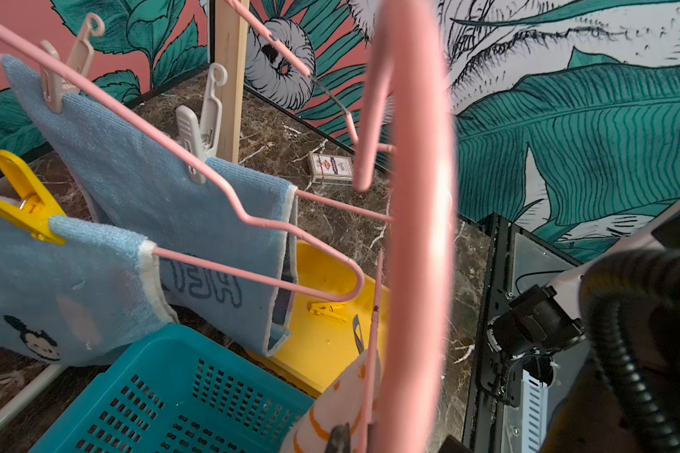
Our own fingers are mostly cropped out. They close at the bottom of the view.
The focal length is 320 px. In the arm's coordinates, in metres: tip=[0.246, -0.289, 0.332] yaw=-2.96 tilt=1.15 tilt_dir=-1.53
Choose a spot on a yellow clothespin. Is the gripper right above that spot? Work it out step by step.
Yellow clothespin: pixel (38, 207)
Going straight down, the gripper lands at: (352, 437)
Error right in the picture: about -0.154 m
Error up in the picture: about 0.104 m
Picture right, in the arm's axes = (cos(yaw), sin(yaw)) = (cos(-2.96), sin(-2.96)) = (-0.984, -0.181)
Picture up, in the arm's axes = (-sin(yaw), cos(yaw)) = (0.181, -0.984)
Move = error right * picture right + error up * picture up = -0.154 * (-0.984, -0.181) + 0.104 * (0.181, -0.984) = (0.170, -0.074) m
Target = tip + move = (0.246, -0.289) + (0.170, -0.074) = (0.416, -0.363) m
Length of the move = sqrt(0.170^2 + (-0.074)^2) = 0.185 m
Lined up (within 0.02 m)? 0.185 >= 0.02, so no
